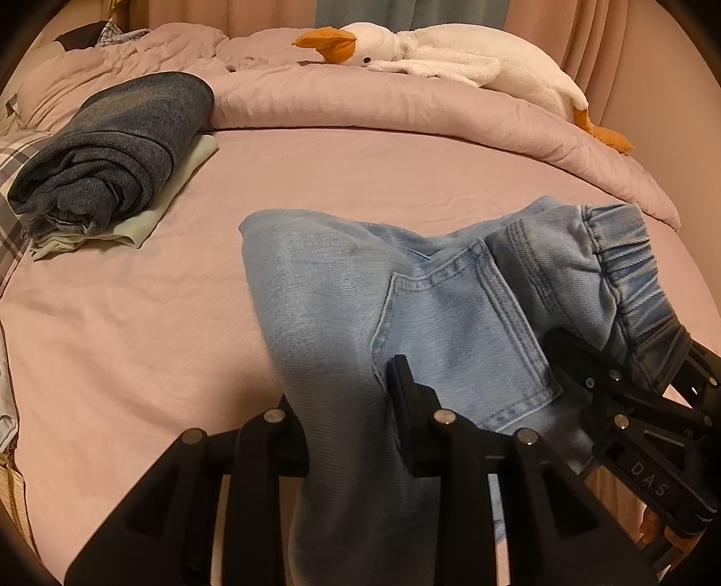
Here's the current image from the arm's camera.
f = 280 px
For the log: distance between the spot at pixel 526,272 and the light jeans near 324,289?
0.098m
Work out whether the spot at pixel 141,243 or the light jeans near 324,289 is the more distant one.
The spot at pixel 141,243
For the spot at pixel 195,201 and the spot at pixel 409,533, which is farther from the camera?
The spot at pixel 195,201
